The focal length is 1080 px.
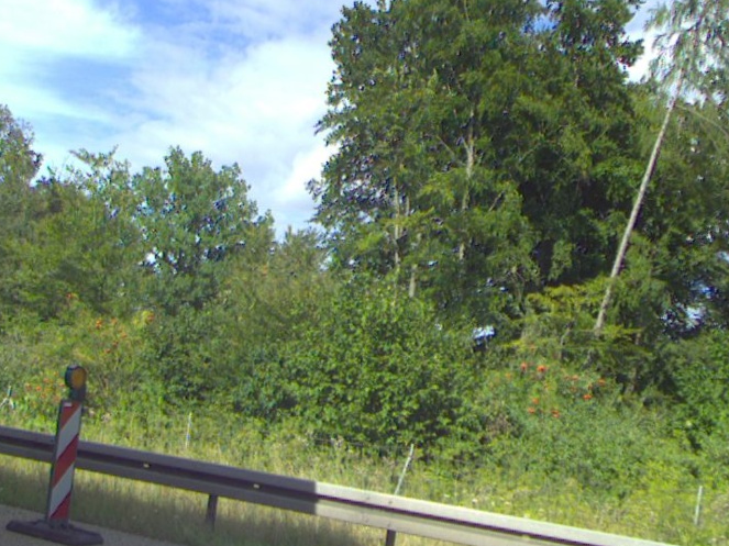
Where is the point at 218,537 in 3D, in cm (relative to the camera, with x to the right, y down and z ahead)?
(-141, 245, 1021)

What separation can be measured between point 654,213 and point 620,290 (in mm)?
9450

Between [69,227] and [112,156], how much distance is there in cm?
398

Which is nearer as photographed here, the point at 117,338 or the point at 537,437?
the point at 537,437

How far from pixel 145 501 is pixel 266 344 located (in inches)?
334

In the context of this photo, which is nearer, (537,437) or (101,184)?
(537,437)

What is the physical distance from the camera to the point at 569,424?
65.9 ft

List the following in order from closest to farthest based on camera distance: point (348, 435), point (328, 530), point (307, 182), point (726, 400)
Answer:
point (328, 530) → point (348, 435) → point (726, 400) → point (307, 182)

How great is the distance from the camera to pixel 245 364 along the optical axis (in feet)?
70.4

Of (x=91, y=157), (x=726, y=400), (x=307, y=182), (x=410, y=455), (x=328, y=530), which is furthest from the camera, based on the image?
(x=307, y=182)

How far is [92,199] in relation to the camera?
47.8 metres

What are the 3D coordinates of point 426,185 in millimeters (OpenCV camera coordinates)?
(2304, -3278, 44111)

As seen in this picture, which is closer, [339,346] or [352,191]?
[339,346]

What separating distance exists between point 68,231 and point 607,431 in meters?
30.1

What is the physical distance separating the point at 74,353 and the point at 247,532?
14498mm

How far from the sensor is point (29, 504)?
10866 mm

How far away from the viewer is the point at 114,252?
153 ft

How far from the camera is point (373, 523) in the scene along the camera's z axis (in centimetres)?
968

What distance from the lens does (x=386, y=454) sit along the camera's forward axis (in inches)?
715

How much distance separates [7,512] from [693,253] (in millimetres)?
51166

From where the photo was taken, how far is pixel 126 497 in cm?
1146

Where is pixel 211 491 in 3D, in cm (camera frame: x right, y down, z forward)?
(-151, 207, 1043)

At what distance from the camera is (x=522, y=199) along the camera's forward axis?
50.4 m
